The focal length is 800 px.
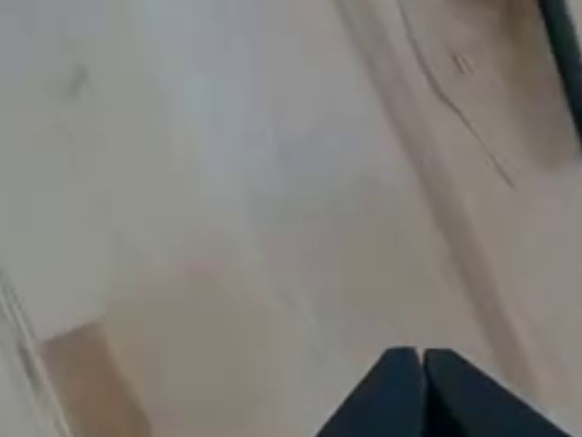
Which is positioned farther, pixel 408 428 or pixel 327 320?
pixel 327 320

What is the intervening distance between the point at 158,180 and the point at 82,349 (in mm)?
36

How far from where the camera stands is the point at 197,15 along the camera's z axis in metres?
0.16

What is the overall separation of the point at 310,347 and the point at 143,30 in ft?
0.23

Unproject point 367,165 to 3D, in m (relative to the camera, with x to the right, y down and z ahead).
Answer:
(0.015, -0.010, 0.157)

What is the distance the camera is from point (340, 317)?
0.16 meters

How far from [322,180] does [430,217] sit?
2.2cm

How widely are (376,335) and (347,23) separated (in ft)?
0.20

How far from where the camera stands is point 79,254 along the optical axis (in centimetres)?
15.8

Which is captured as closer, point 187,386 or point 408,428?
point 408,428

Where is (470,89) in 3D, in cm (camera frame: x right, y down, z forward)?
(3.6, -2.6, 15.7)

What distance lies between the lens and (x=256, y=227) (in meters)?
0.16

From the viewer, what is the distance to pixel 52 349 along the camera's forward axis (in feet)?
0.52

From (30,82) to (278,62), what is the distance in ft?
0.16

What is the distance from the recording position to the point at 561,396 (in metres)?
0.15

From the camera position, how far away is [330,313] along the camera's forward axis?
0.512 ft

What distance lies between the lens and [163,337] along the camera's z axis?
157 mm

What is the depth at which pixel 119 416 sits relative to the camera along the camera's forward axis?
157 millimetres

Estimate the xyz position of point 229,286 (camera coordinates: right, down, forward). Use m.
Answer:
(-0.012, 0.013, 0.157)

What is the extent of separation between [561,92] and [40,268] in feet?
0.35
